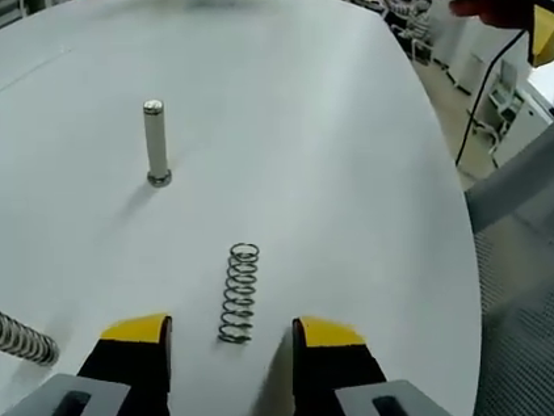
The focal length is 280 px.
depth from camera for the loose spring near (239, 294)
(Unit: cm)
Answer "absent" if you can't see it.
About 14 cm.

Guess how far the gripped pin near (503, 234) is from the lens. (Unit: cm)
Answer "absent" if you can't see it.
absent

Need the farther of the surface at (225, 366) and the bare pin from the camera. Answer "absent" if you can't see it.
The bare pin.

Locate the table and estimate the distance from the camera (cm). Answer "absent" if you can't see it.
(351, 126), 27 cm

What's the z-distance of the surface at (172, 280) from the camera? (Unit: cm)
About 13 cm.

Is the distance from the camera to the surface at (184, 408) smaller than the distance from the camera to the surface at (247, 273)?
Yes.

